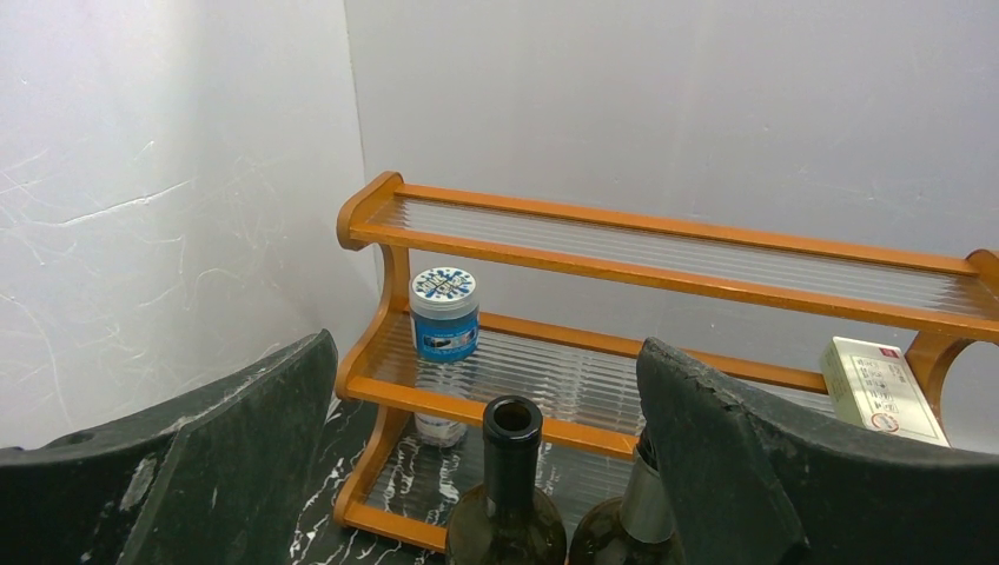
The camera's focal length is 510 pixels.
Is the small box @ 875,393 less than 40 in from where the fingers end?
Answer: yes
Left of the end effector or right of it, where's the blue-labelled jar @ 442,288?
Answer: left
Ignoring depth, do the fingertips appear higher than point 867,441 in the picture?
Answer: yes
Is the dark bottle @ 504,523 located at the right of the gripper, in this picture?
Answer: yes
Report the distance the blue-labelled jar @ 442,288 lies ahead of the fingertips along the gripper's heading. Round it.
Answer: 21 cm
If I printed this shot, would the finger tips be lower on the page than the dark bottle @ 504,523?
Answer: no
